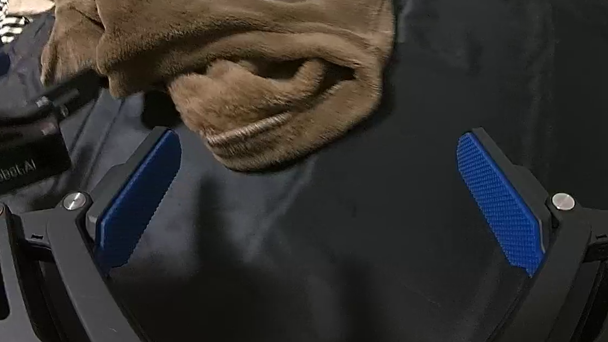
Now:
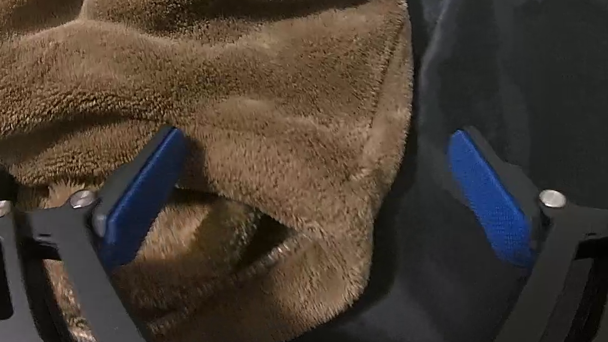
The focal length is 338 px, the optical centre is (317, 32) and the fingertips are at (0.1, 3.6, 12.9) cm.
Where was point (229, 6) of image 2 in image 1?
out of view
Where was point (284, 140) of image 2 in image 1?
[336, 34]
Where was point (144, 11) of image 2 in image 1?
out of view
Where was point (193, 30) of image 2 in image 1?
out of view
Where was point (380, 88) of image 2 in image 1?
[376, 21]
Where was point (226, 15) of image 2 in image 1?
out of view
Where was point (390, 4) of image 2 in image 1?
out of view
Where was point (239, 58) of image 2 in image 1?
[307, 7]
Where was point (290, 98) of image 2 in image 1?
[333, 23]
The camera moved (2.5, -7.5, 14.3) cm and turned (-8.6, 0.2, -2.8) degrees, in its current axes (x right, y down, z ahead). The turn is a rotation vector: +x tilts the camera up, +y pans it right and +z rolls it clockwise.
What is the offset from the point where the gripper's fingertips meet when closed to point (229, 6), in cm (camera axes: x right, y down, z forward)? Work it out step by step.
Same point in image 1: out of view, so can't triangulate
Depth by eye ~ 14.8 cm
Right of the camera = (x - centre x) * depth / focal length = (229 - 317) * 14.8 / 338 = -3.9 cm
Down from the camera = (y - centre y) * depth / focal length = (6 - 32) * 14.8 / 338 = -1.1 cm
Offset = (right, down, depth) - fingertips = (-3.9, -1.1, 14.8) - (0.1, 3.6, 12.9) = (-4.0, -4.7, 1.9) cm
Would the fingertips close on that exact spot? no
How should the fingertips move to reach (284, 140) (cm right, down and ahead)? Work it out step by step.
Same point in image 1: (336, 34)
Lens distortion: small
Corrected for the turn = (336, 34) rotated by (8.6, -0.2, 2.8) degrees = (336, -16)
Shift in y = -16 - 140 = -156 px
Pixels from centre = -16 - 32 = -48 px
Depth = (focal length * move down - pixels from centre * move ahead) / shift = (338 * (-7.5) - (-48) * 14.3) / (-156) = (-2535 - (-686.4)) / (-156) = -1848.6 / (-156) = 11.8 cm
Right of the camera = (x - centre x) * depth / focal length = (284 - 317) * 11.8 / 338 = -1.2 cm
Down from the camera = (y - centre y) * depth / focal length = (140 - 32) * 11.8 / 338 = 3.8 cm
Offset = (right, down, depth) - fingertips = (-1.2, 3.8, 11.8) - (0.1, 3.6, 12.9) = (-1.3, 0.2, -1.1) cm
Would the fingertips close on that exact spot? yes
